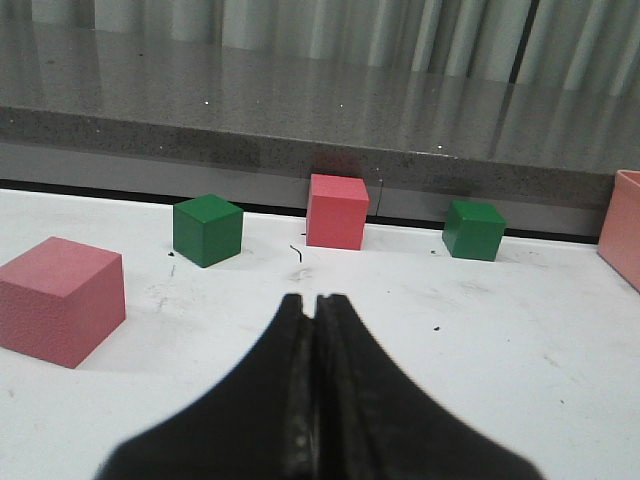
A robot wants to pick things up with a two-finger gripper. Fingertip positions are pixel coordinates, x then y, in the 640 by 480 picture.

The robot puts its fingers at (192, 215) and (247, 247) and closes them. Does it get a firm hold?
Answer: Yes

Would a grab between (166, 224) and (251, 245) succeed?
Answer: Yes

